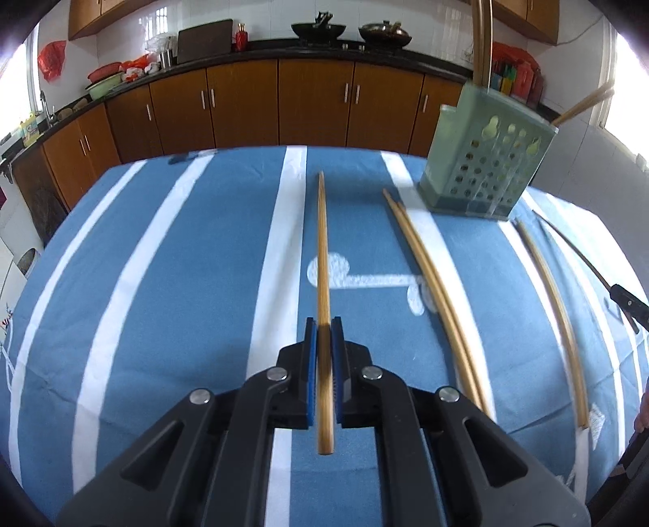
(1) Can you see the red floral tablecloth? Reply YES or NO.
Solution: NO.
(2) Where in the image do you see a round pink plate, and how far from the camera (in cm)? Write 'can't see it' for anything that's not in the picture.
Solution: can't see it
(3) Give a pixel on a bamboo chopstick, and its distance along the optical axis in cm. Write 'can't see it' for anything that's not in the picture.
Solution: (x=322, y=251), 16 cm
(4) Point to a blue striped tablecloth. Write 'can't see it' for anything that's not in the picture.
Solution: (x=182, y=283)
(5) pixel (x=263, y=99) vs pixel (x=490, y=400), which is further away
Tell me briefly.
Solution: Looks like pixel (x=263, y=99).
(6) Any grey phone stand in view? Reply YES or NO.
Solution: NO.
